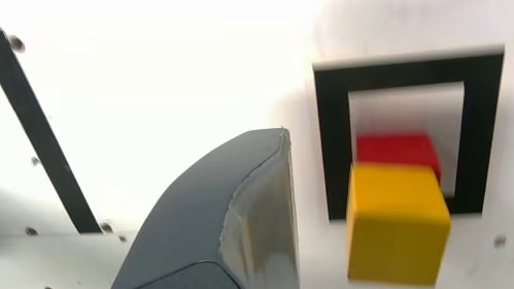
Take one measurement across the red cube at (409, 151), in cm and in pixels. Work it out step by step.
Real size ≈ 4.7 cm
Edges: (356, 138), (438, 159)
Size in pixels = √((438 − 356)² + (159 − 138)²) = 85 px
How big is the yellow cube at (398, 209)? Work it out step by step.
Real size ≈ 5.7 cm
Edges: (395, 282), (401, 165)
Size in pixels = √((401 − 395)² + (282 − 165)²) = 117 px
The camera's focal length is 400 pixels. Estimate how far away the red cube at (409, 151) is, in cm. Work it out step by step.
Distance = focal length × real size ÷ size in pixels = 400 × 4.7 ÷ 85 = 22.1 cm
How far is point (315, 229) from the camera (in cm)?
27.4
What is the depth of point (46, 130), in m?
0.26
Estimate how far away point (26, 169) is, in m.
0.28
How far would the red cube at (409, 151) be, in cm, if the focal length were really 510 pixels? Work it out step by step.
Distance = focal length × real size ÷ size in pixels = 510 × 4.7 ÷ 85 = 28.2 cm
